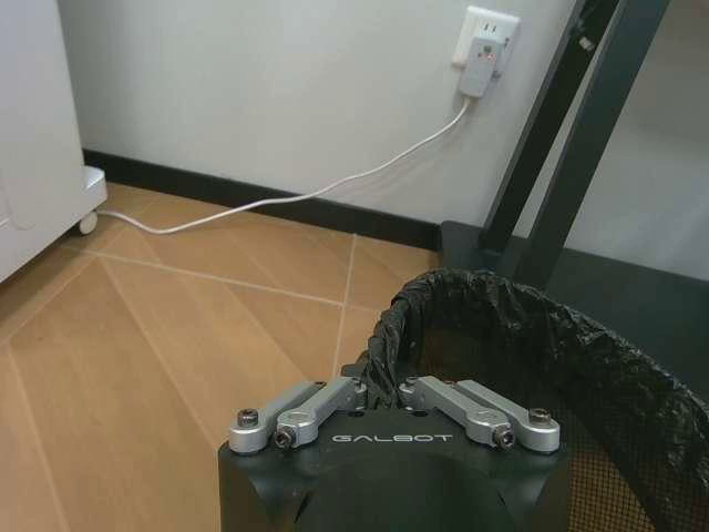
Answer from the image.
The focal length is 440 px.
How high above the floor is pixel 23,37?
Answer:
About 31.2 cm
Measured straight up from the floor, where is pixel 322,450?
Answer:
About 33.1 cm
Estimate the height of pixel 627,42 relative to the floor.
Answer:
About 44.2 cm
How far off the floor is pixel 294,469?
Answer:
About 33.3 cm
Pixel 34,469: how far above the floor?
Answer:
About 0.0 cm
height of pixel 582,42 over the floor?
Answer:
About 42.9 cm
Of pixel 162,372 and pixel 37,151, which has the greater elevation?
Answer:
Pixel 37,151
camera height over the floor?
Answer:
About 45.1 cm
